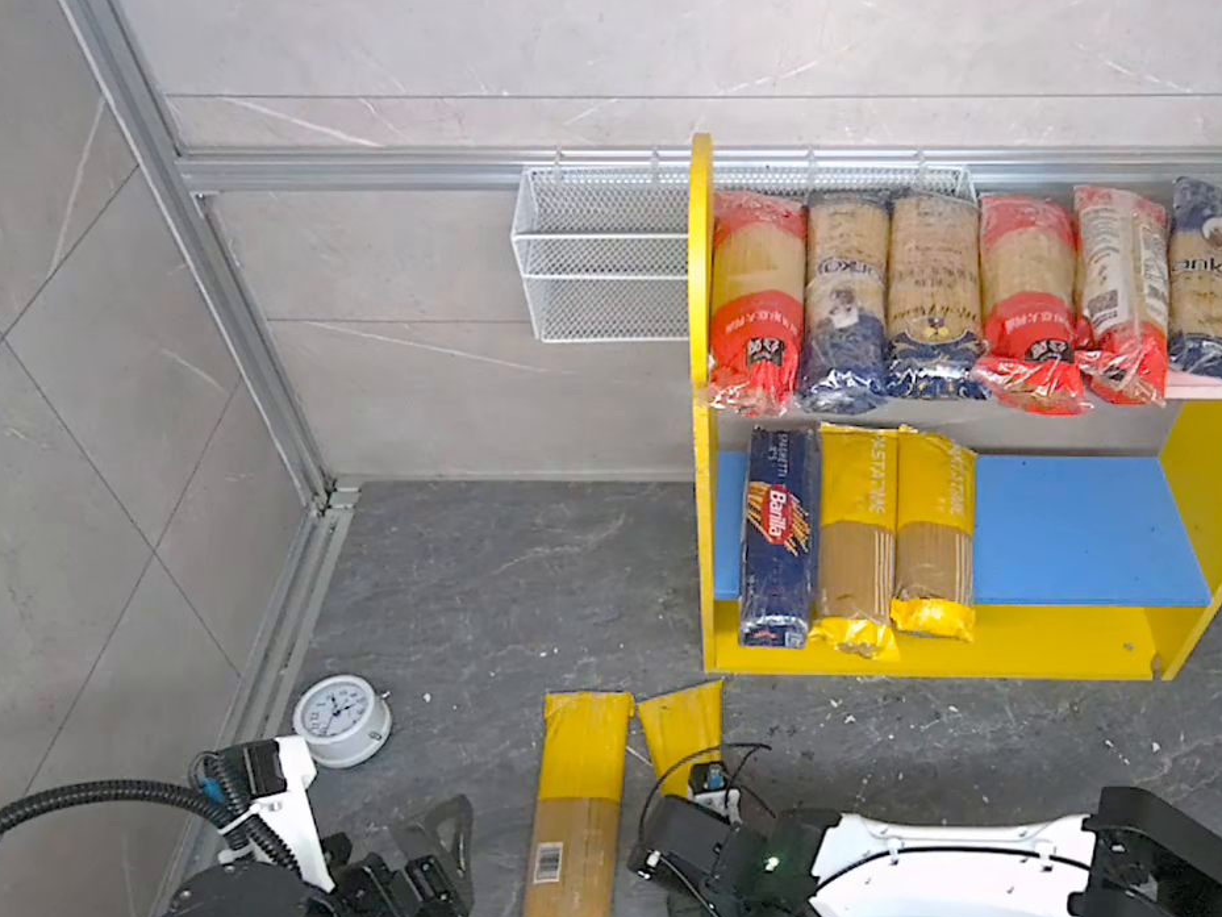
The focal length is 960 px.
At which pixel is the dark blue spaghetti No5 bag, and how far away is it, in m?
(782, 501), 0.959 m
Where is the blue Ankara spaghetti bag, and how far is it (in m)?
(1220, 229), 0.820 m
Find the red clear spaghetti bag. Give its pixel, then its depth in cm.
(758, 249), 79.4 cm
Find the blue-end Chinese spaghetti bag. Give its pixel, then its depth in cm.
(937, 351), 70.5 cm
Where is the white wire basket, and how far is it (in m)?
(614, 229), 0.939 m
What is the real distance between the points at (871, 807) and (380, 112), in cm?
81.9
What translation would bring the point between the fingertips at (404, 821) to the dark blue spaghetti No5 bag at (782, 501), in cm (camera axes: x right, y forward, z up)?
26.6, 32.9, 23.1
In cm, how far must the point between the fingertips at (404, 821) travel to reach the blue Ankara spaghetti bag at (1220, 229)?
80.3
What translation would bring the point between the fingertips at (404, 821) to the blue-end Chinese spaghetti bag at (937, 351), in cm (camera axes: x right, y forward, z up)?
36.6, 7.5, 32.5
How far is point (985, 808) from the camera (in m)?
0.950
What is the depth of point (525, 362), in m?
1.135
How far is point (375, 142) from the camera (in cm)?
92.5
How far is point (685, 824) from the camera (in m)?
0.673
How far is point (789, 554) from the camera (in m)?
0.917
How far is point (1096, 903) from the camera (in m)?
0.474
